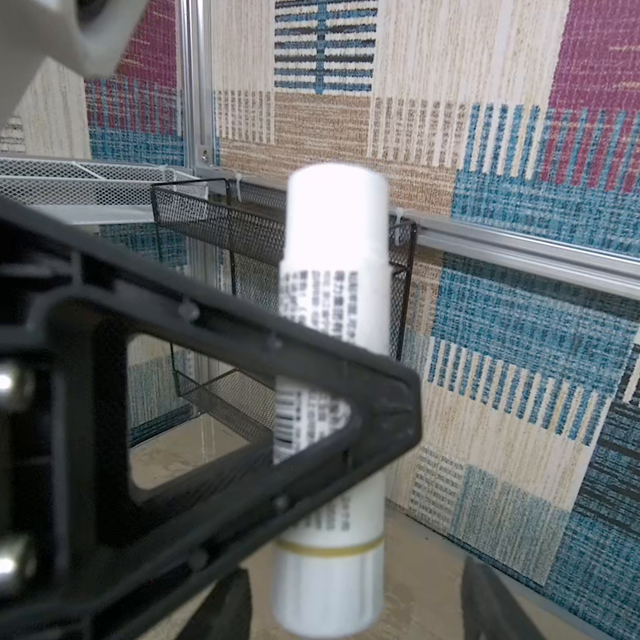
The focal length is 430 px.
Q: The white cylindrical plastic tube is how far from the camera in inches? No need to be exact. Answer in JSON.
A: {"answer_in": 3}
